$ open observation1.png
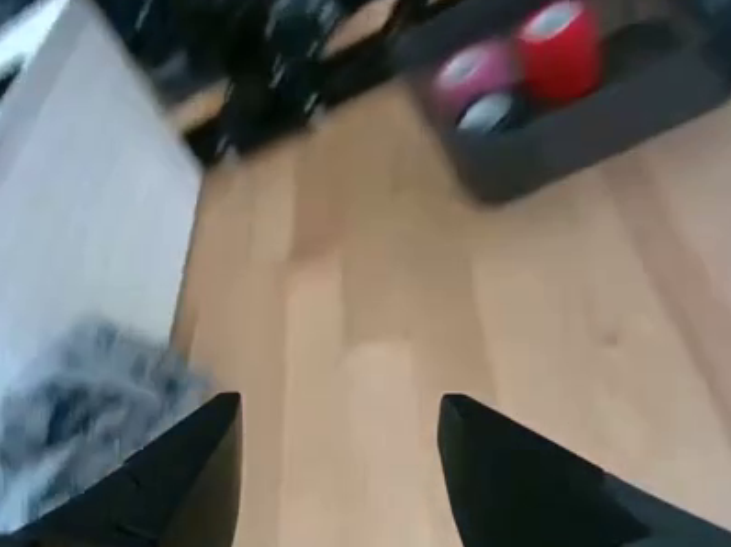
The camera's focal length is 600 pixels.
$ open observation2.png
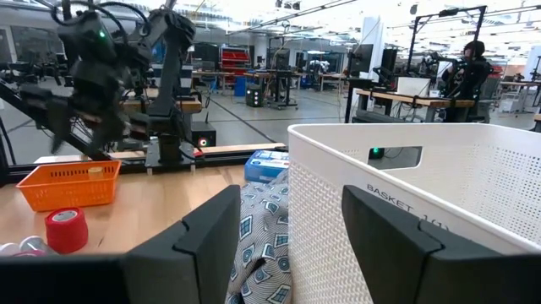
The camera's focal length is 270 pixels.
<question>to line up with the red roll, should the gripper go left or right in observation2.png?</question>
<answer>left</answer>
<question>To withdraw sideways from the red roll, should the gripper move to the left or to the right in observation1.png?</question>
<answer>left</answer>
